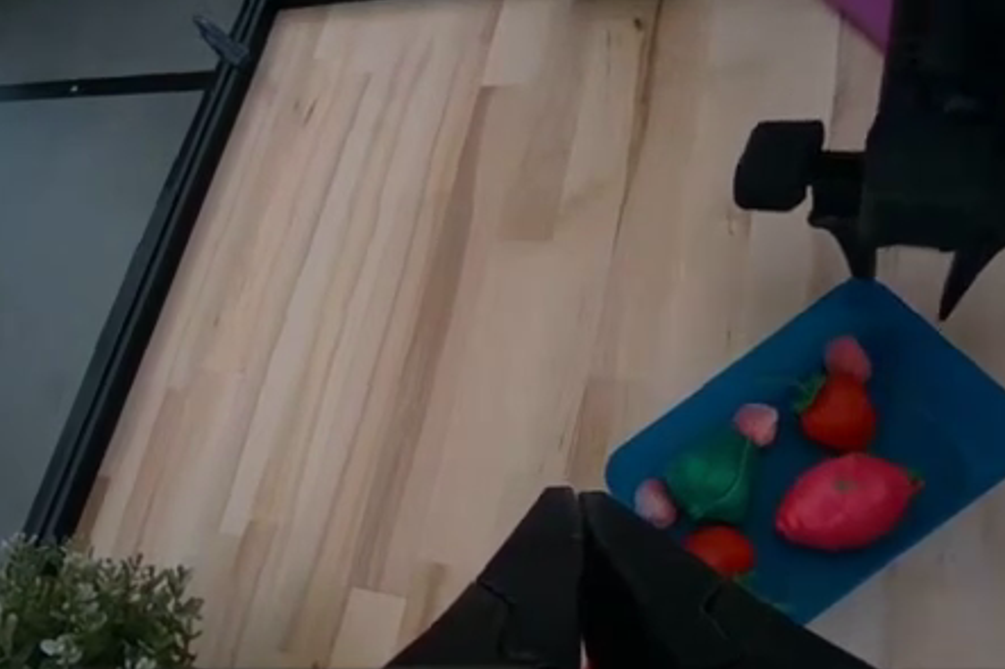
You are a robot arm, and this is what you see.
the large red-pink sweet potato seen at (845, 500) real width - 5.4 centimeters
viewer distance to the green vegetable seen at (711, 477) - 40.7 centimeters
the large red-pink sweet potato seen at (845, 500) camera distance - 38.2 centimeters
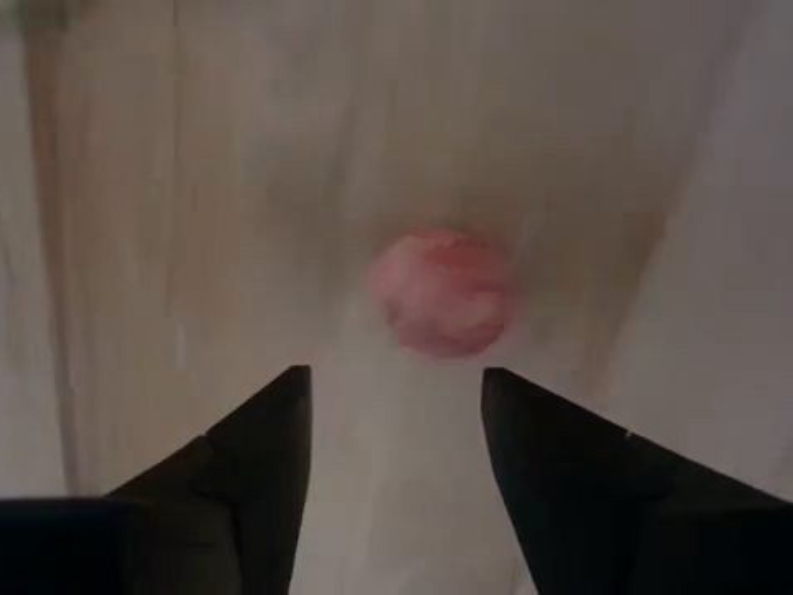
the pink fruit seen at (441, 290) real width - 3.2 centimeters
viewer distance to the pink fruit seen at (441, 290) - 11.4 centimeters
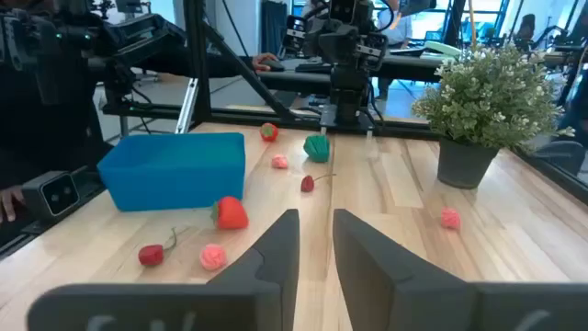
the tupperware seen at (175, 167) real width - 17.5 centimeters
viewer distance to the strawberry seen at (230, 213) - 35.6 centimeters
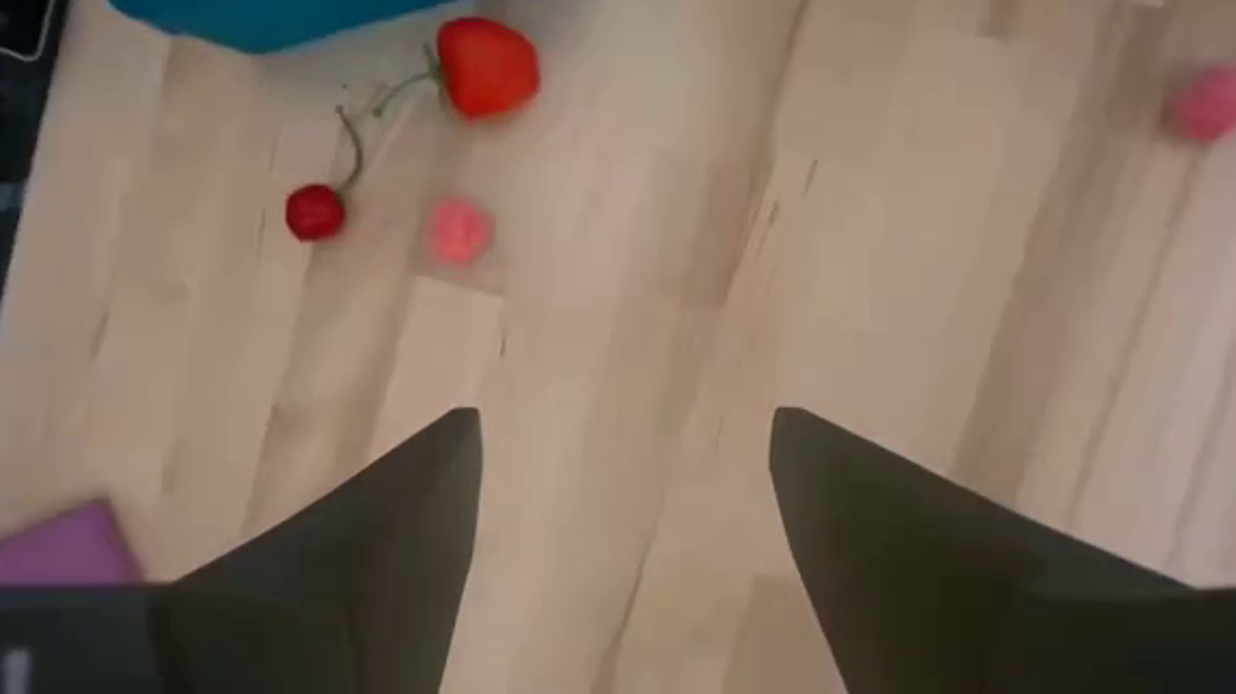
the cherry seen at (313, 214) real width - 2.6 centimeters
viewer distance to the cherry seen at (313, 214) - 30.5 centimeters
